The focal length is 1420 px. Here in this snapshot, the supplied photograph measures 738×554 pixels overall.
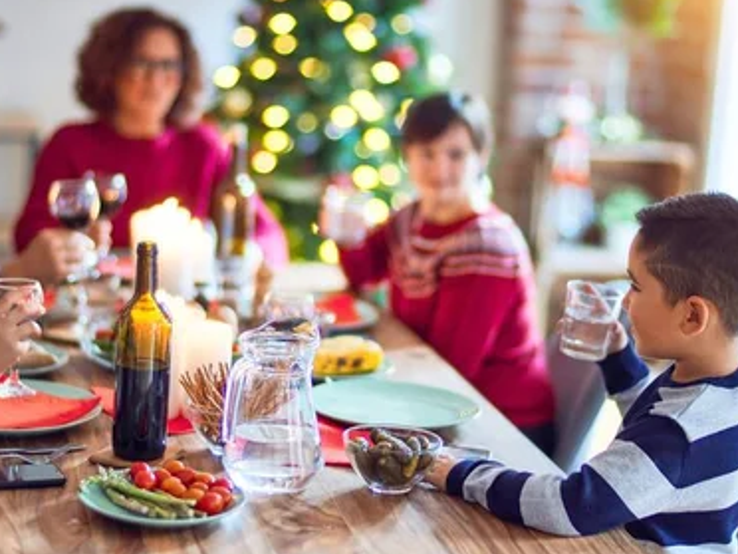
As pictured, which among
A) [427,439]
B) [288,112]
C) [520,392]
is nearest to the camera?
[427,439]

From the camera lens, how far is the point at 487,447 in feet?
6.49

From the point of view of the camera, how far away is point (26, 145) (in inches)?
208

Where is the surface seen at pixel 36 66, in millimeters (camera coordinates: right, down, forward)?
(-1244, -788, 5297)

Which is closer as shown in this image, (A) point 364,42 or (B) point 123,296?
(B) point 123,296

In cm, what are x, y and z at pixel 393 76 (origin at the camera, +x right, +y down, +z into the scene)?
(9, -70, 502)

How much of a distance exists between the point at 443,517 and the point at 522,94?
4.05 m

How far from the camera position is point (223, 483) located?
5.42 ft

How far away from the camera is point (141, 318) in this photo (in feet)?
5.89

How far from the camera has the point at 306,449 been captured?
1718mm

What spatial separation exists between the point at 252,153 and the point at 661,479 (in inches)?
137

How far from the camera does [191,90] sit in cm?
363

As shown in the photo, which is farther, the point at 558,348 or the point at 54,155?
the point at 54,155

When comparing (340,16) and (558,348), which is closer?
(558,348)

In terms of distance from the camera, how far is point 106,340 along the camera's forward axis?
2.35 meters

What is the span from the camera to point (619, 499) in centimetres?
164

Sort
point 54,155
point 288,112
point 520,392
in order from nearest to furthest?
point 520,392 < point 54,155 < point 288,112

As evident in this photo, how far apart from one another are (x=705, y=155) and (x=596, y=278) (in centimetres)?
62

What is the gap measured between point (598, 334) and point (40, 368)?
87 centimetres

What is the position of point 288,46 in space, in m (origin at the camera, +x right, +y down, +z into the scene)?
(-0.28, -0.80, 4.97)

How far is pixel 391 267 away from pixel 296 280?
272 millimetres

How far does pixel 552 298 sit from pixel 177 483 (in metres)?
3.97

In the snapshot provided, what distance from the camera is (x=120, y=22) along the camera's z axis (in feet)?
11.7
